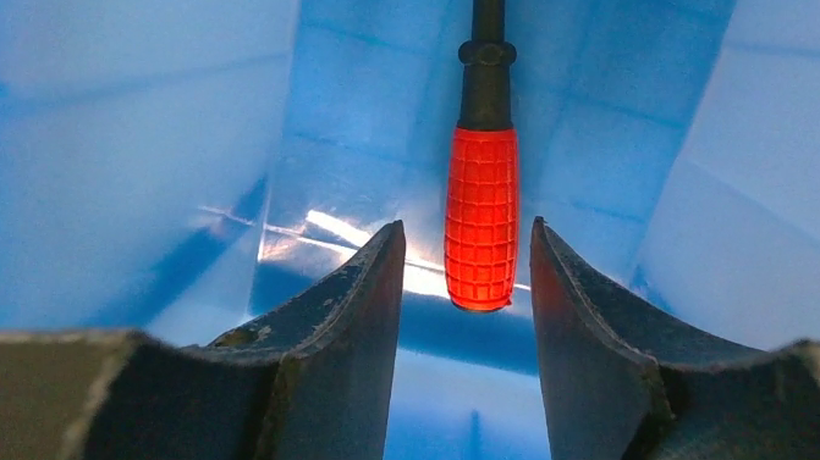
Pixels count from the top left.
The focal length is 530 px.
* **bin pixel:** <121, 129>
